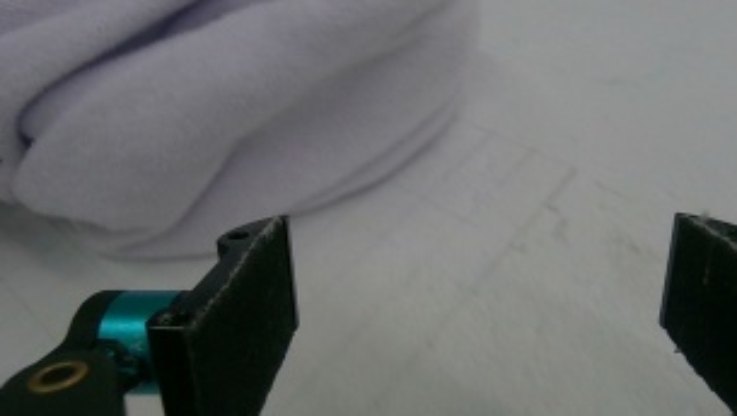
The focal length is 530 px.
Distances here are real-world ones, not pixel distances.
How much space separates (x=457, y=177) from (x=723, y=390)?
0.432ft

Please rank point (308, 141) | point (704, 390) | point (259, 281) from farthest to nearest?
1. point (308, 141)
2. point (704, 390)
3. point (259, 281)

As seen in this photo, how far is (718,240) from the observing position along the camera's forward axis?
3.17 inches

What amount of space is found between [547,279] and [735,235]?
0.278 feet

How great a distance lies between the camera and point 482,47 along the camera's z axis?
266 millimetres

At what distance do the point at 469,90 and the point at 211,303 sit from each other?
0.192 m

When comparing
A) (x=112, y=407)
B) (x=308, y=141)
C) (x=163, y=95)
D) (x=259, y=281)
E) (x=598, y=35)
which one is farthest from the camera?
(x=598, y=35)

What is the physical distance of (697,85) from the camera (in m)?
0.223

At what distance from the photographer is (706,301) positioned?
83mm

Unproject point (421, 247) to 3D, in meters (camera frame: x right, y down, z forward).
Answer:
(0.019, 0.014, 0.180)

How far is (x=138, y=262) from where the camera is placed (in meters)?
0.193

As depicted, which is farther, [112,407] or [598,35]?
[598,35]

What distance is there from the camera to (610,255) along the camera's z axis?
0.549ft

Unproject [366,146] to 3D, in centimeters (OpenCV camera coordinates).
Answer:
(0.0, -2.2, 19.5)

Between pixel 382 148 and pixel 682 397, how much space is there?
127 millimetres

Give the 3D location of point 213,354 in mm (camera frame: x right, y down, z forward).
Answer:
(-21, 20, 73)

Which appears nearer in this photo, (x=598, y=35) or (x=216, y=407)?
(x=216, y=407)

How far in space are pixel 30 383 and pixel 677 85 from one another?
0.824 feet

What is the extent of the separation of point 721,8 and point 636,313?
0.210 m

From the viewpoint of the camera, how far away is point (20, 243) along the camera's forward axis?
0.208 meters

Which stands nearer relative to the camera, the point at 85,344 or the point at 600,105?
the point at 85,344

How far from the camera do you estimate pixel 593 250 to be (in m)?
0.170

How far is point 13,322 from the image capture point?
182mm
